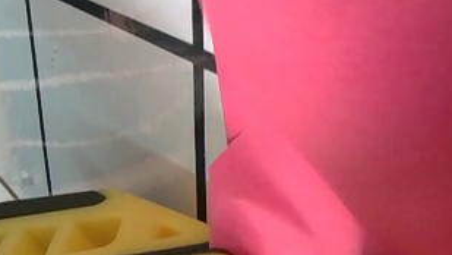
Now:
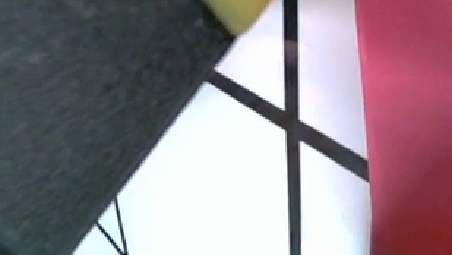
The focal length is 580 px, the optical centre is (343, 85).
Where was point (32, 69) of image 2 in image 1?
out of view
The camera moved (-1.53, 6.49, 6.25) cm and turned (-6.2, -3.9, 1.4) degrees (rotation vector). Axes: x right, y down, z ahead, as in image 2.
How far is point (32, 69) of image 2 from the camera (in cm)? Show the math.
Same point in image 1: out of view, so can't triangulate
Depth ≈ 4.1 cm
